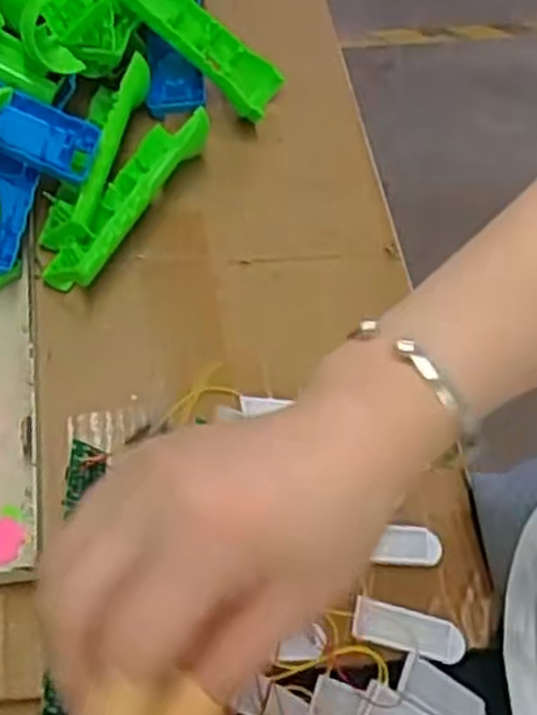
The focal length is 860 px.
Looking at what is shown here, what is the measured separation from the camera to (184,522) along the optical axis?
9.20 inches

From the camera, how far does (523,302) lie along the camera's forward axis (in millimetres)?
294

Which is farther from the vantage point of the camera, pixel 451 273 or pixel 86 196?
pixel 86 196

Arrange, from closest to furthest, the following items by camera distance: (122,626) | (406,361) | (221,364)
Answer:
(122,626) → (406,361) → (221,364)

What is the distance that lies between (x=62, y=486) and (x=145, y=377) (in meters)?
0.09

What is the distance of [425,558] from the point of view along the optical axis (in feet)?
1.58

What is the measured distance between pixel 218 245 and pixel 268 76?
0.14m

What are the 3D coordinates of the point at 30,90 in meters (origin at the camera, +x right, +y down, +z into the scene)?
(-0.147, -0.165, 0.518)

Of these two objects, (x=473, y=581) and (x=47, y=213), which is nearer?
(x=473, y=581)

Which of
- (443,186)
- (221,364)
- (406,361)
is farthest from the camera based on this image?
(443,186)

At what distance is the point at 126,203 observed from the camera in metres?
0.52

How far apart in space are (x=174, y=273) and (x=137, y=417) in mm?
108

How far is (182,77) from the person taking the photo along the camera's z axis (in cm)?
60.4

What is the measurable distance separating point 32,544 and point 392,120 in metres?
1.38

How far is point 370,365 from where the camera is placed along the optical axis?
288mm

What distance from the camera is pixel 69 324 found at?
0.51 metres

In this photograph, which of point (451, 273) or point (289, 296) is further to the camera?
point (289, 296)

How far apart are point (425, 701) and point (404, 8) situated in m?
1.71

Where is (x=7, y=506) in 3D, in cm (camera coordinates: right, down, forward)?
(-13.7, 7.8, 44.7)

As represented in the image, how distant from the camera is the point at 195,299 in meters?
0.54

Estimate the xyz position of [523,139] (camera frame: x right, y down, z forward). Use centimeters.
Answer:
(48.6, -41.9, 167.6)

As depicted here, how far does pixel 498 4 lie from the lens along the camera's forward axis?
74.65 inches

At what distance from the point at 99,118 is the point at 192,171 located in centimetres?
8.4
